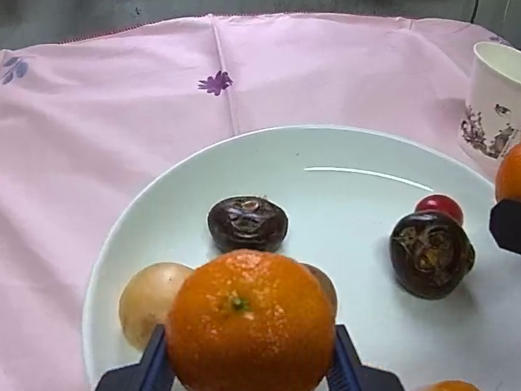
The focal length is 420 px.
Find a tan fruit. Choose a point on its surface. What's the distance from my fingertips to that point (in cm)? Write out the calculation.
Where the fingertips would meet: pixel (247, 336), depth: about 13.1 cm
Tan fruit: pixel (150, 303), depth: about 17.1 cm
Forward = object depth - fingertip depth = 17.1 - 13.1 = 4.0 cm
Right of the fingertips: about -4.1 cm
Down from the fingertips: about -0.2 cm
Total distance = sqrt(forward^2 + right^2 + down^2) = sqrt(4.0^2 + (-4.1)^2 + (-0.2)^2) = 5.7 cm
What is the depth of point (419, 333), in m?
0.199
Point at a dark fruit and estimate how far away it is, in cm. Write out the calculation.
Location: (249, 223)
Edges: (207, 224), (288, 223)
Apparent size = sqrt((288 - 207)^2 + (224 - 223)^2) = 81 px
Physical size: about 4.3 cm
Distance from the camera = focal length * physical size / apparent size = 420 * 4.3 / 81 = 22.3 cm
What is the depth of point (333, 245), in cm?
23.6
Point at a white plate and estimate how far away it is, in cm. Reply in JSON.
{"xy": [385, 164], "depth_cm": 26.4}
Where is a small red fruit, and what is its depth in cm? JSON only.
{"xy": [441, 206], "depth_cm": 22.5}
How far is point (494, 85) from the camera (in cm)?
24.9
